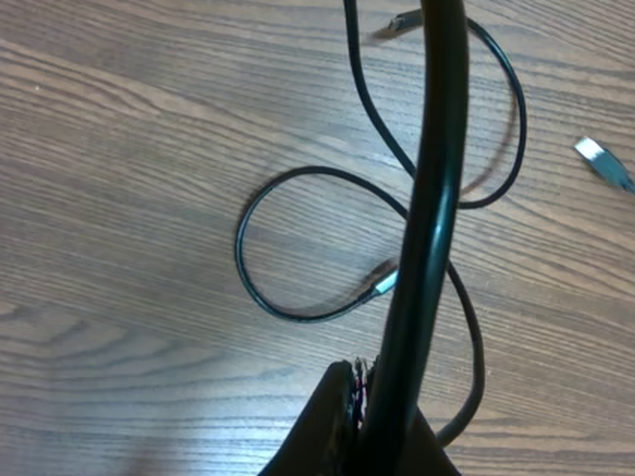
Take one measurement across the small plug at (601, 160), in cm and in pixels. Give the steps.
True size ≈ 5.7 cm
Edge pixels: (580, 139), (630, 189)
Apparent size = √((630 − 580)² + (189 − 139)²) = 71 px
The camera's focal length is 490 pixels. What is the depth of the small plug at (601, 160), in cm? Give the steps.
Depth = focal length × true size ÷ apparent size = 490 × 5.7 ÷ 71 = 39.3 cm
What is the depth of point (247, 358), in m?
0.342
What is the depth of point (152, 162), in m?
0.322
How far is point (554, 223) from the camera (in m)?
0.370
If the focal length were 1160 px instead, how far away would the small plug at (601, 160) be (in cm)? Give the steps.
Depth = focal length × true size ÷ apparent size = 1160 × 5.7 ÷ 71 = 93.1 cm
